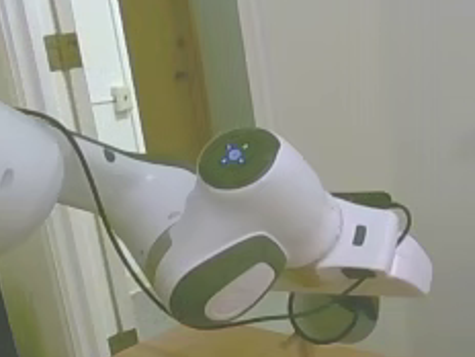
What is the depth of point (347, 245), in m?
0.757
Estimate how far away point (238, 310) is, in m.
0.713
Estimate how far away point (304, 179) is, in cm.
68.6
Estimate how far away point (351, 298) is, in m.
0.884
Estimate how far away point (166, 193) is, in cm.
72.7
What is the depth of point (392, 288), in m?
0.814
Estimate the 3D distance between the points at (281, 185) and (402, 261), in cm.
16.8
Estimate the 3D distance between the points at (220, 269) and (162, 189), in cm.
10.7
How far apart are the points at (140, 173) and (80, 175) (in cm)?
6.4
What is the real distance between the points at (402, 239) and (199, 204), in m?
0.213
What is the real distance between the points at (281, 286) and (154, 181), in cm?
20.5
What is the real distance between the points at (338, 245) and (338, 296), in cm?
14.5
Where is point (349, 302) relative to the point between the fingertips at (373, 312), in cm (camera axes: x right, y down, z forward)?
-3.0, -1.6, -4.6
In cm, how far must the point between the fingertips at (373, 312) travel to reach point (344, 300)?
6.4
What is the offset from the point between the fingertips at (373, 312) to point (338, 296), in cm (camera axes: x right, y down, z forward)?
-4.2, -2.4, -5.7
